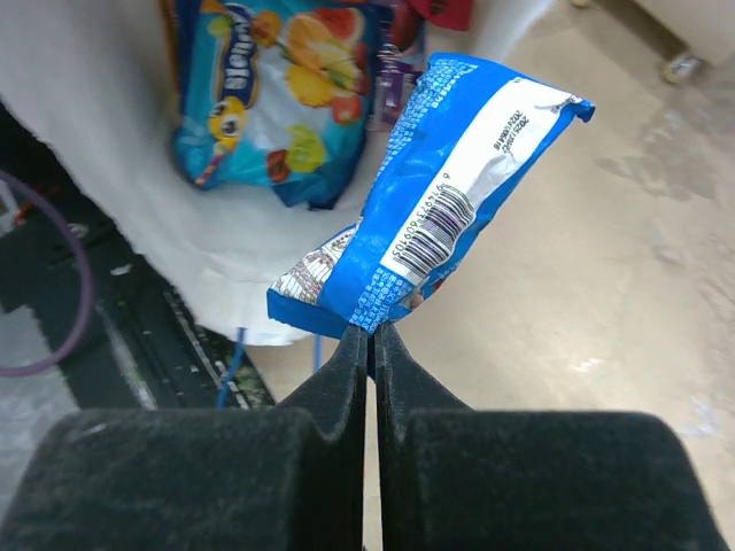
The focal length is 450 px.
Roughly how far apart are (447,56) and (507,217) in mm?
274

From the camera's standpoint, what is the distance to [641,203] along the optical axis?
0.419 m

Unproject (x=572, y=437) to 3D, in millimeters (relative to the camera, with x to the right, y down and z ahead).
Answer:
(15, 11, 33)

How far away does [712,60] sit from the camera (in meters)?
0.403

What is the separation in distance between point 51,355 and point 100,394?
0.054m

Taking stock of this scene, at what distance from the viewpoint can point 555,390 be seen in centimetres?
37.2

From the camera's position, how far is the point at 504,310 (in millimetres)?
388

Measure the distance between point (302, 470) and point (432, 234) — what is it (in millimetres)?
103

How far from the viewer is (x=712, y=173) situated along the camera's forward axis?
0.430m

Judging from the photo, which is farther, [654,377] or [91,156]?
[654,377]

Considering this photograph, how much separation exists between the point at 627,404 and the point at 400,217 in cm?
33.3

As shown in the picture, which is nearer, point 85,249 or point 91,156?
point 91,156

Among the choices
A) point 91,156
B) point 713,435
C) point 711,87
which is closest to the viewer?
point 91,156

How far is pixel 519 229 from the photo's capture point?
408mm

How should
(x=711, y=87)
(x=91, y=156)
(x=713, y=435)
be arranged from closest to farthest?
(x=91, y=156) → (x=713, y=435) → (x=711, y=87)

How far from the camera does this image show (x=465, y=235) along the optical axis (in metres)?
0.140

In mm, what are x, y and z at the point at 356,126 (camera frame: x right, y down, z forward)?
(-15, -123, 359)

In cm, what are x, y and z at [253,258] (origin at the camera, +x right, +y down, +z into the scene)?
(-9.8, -1.8, 36.4)

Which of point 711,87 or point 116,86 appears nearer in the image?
point 116,86

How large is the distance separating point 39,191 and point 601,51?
55.6 centimetres

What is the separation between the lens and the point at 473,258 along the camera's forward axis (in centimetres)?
40.0

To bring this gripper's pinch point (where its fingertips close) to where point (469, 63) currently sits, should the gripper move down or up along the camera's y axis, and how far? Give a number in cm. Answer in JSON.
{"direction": "up", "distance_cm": 8.8}

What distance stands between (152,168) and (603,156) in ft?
1.324

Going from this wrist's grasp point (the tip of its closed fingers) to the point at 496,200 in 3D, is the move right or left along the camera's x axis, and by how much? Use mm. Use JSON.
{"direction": "right", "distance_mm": 39}

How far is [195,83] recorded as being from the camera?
0.343 meters

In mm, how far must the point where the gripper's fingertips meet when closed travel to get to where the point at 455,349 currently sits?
242

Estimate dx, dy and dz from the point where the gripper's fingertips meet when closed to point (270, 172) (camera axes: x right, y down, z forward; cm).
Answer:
(-7.9, -9.9, 19.6)
